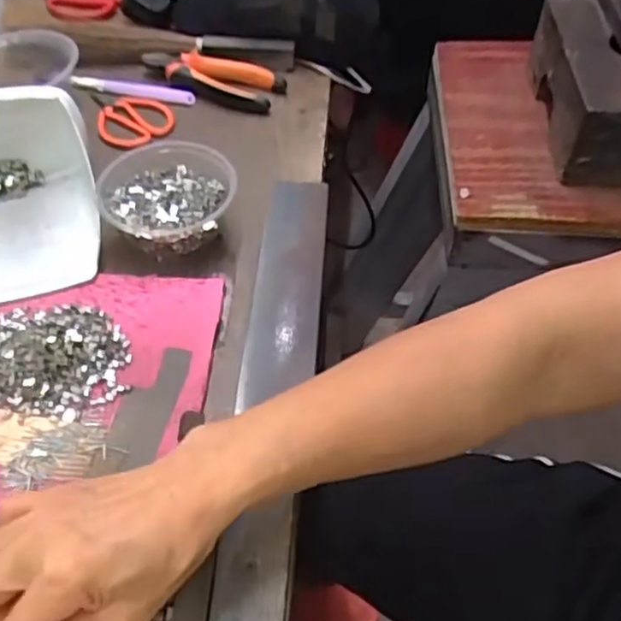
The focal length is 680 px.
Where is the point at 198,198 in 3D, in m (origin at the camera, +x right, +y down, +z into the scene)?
(-0.087, -0.087, 0.514)

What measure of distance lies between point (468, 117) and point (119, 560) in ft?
1.84

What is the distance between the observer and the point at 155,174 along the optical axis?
1.760ft

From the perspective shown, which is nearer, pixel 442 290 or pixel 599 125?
pixel 599 125

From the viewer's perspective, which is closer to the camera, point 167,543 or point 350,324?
point 167,543

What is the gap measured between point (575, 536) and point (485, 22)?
1011 millimetres

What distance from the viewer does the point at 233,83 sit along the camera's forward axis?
0.67 m

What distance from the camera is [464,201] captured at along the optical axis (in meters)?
0.63

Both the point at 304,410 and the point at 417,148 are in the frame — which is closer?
the point at 304,410

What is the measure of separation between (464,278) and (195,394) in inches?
13.18

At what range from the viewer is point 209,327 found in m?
0.47

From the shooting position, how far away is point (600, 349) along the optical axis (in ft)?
1.20

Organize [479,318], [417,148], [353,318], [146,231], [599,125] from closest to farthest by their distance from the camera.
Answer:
[479,318] < [146,231] < [599,125] < [417,148] < [353,318]

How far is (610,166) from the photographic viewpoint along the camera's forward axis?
626mm

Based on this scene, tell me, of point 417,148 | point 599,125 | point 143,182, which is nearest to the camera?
point 143,182

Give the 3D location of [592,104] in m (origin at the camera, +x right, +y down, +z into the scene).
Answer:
(0.229, -0.170, 0.588)

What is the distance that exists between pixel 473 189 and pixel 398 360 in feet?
1.03

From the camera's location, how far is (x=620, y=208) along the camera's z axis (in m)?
0.62

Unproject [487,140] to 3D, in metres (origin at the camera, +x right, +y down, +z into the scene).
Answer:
(0.169, -0.166, 0.681)

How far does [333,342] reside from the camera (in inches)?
49.35

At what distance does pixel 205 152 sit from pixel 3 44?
11.29 inches

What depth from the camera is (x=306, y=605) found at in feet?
3.16

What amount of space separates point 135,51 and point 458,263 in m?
0.40
